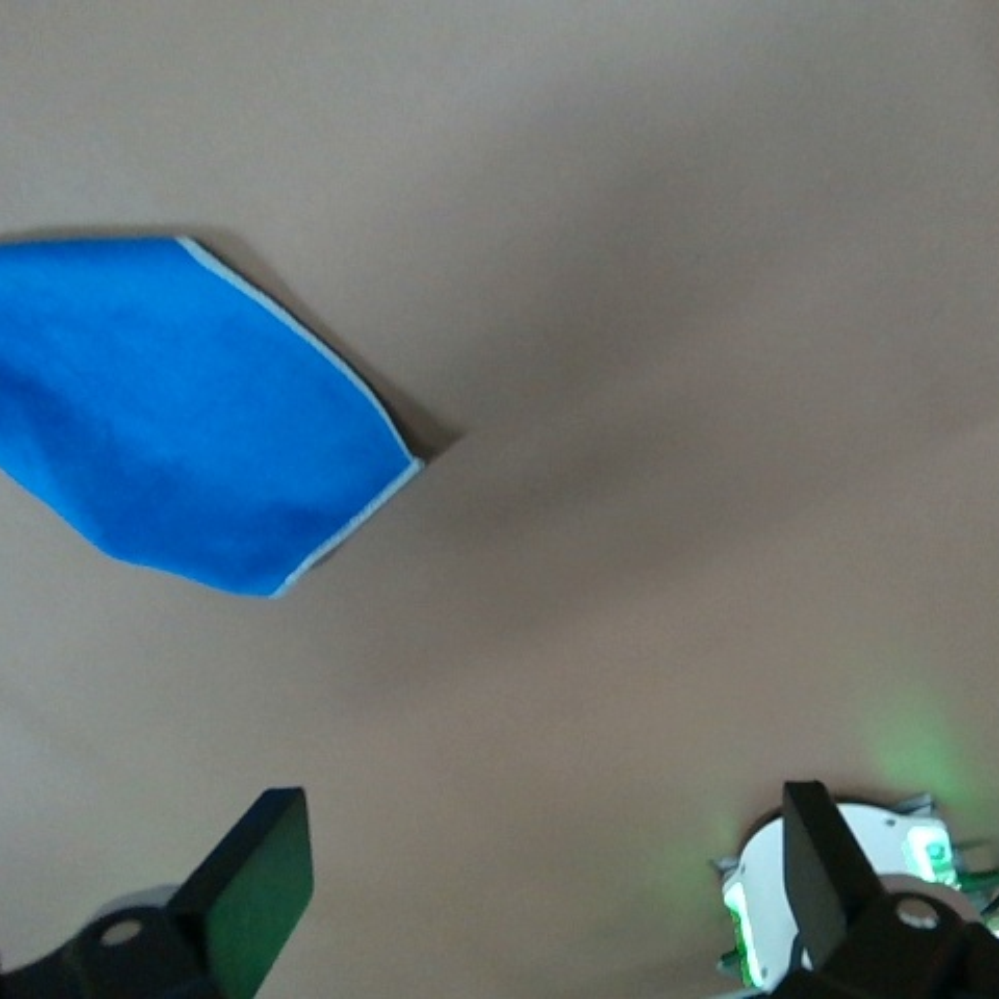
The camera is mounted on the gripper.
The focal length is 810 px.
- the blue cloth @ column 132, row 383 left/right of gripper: Left.
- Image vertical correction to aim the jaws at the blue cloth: Up.
